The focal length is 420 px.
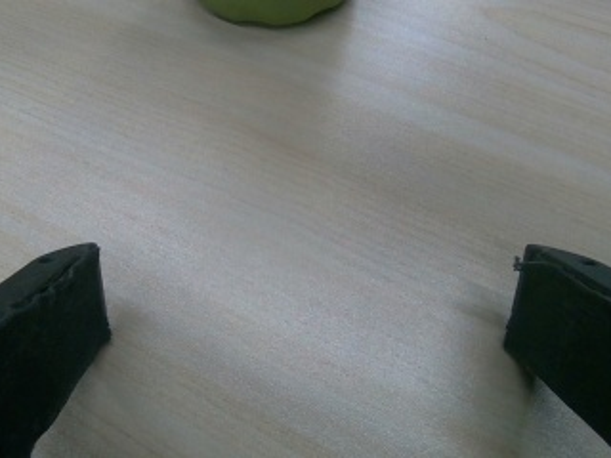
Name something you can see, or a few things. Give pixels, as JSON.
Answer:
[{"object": "green bottle", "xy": [273, 10]}]

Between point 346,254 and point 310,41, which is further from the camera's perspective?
point 310,41

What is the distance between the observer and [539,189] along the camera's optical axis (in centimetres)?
12.4

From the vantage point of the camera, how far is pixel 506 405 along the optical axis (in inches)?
3.84

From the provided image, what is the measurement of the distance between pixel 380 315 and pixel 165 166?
0.237 feet

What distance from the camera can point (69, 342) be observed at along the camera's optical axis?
70mm

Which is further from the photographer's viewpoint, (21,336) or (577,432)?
(577,432)

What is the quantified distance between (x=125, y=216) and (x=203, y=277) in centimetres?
2.9

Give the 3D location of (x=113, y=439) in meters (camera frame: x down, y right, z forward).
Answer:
(0.046, -0.042, 0.086)

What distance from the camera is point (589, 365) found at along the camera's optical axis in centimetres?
6.9

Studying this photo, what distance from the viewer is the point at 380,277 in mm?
108

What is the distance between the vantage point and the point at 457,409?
3.78 inches

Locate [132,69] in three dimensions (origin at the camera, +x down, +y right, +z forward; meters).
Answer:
(-0.053, -0.058, 0.133)

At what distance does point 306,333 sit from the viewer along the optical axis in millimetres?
100

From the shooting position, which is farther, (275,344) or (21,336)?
(275,344)

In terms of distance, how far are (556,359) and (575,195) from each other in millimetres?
67

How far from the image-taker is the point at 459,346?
102mm

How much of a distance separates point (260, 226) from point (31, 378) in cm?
6.4
